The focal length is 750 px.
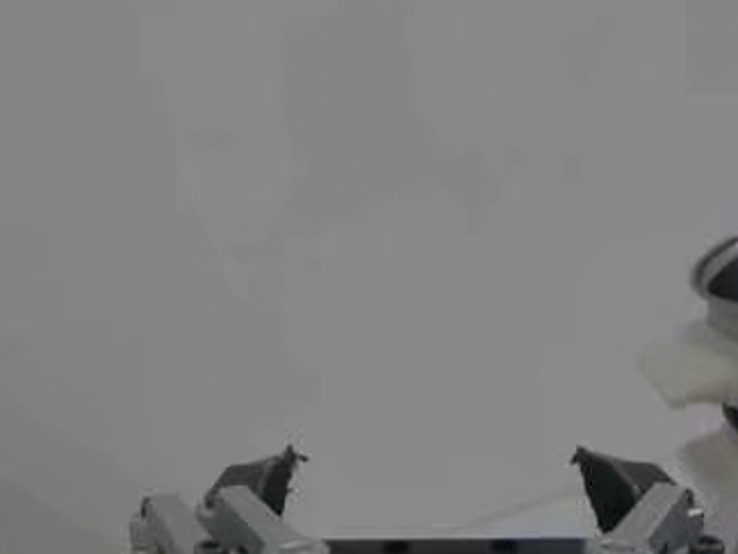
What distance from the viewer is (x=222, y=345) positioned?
66.8cm

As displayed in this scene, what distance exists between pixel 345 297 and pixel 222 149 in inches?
6.42

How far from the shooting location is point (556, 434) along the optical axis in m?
0.683

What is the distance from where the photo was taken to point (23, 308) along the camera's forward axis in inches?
26.03

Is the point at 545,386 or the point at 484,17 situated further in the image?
the point at 545,386

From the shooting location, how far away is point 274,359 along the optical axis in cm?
67.1

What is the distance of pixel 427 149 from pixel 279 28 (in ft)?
0.512

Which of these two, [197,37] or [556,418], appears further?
[556,418]

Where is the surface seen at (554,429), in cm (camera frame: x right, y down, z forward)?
(17.2, 14.1, 68.3)

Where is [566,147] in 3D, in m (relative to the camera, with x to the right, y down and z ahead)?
(0.168, -0.110, 0.634)

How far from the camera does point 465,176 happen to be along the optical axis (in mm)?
640

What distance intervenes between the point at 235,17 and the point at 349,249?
0.694 feet

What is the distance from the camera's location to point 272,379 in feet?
2.211

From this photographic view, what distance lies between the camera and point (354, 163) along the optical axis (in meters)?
0.639

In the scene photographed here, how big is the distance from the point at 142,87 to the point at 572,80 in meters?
0.358

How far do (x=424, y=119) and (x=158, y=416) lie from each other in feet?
1.156

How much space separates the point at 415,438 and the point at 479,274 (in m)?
0.162

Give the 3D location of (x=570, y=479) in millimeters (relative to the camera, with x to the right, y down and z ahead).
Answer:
(190, 190, 692)

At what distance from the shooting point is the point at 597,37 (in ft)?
2.024

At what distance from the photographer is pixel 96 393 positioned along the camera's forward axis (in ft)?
2.217
